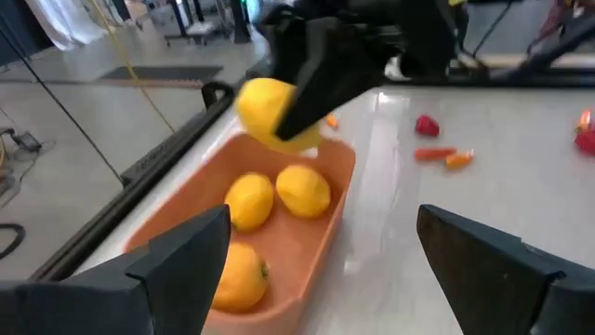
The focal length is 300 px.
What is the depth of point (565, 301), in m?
0.06
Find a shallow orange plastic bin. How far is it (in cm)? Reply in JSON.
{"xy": [290, 241], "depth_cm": 31.6}
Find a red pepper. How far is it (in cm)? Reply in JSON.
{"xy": [426, 125], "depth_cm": 43.3}
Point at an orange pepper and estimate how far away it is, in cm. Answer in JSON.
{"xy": [457, 161], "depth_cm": 37.6}
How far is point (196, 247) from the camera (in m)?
0.08
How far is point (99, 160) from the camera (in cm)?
209.3
